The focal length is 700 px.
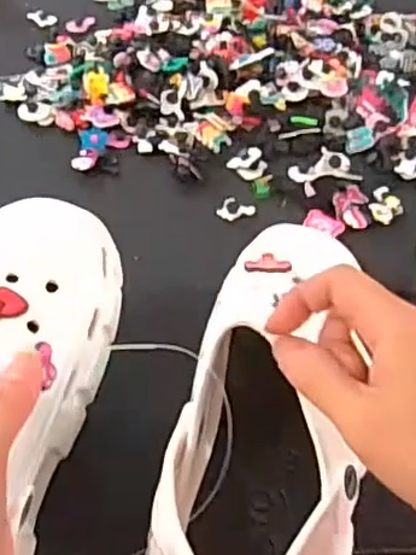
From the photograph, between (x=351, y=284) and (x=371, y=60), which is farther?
(x=371, y=60)

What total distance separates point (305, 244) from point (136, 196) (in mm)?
188

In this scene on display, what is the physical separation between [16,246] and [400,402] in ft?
0.719

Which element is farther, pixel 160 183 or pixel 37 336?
pixel 160 183

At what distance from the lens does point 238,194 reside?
58.1 cm

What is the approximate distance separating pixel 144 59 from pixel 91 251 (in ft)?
1.030

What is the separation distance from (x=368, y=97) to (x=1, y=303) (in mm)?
420

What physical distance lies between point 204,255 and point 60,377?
20.0 centimetres

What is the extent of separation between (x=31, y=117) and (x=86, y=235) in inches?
10.50

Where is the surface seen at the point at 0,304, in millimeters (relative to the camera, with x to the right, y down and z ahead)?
(-105, 13, 357)

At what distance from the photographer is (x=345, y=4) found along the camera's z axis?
77.9 centimetres

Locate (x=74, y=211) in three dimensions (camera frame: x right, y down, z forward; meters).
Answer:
(-0.079, -0.039, 0.410)

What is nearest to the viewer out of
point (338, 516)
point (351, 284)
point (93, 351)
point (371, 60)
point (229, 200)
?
point (351, 284)

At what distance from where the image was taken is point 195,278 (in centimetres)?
53.9

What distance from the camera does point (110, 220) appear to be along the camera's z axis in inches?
21.89

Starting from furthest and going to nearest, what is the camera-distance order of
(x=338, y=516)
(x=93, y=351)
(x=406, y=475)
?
(x=93, y=351) → (x=338, y=516) → (x=406, y=475)

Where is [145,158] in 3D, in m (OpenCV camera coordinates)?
(-0.055, -0.103, 0.604)

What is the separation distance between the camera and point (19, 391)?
1.035 feet

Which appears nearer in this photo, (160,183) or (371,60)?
(160,183)

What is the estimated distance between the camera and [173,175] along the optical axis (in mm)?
589

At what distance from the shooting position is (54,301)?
37.6 centimetres

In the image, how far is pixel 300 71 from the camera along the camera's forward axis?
64.8 cm

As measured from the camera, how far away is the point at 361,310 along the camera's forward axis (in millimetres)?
289
